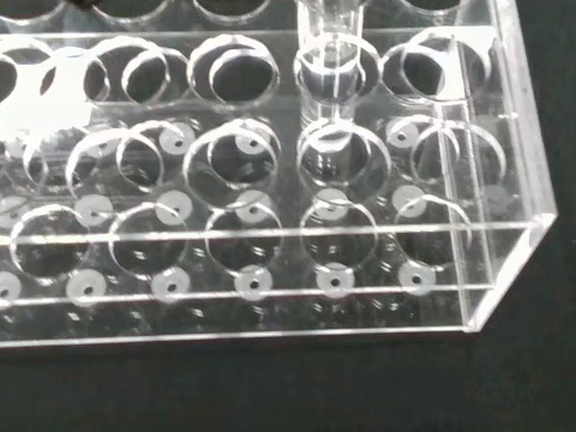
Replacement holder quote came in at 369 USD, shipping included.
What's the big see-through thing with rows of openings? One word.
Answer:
Rack
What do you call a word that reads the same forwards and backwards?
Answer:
It's called a palindrome.
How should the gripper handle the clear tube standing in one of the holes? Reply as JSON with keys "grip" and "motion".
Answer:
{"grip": "gentle, around the upper part", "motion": "lift straight up until clear of the holes"}
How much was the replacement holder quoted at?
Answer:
369 USD
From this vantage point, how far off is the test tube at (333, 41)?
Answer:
about 18.2 centimetres
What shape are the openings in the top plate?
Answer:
Round holes
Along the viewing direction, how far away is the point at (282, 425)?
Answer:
about 20.1 centimetres
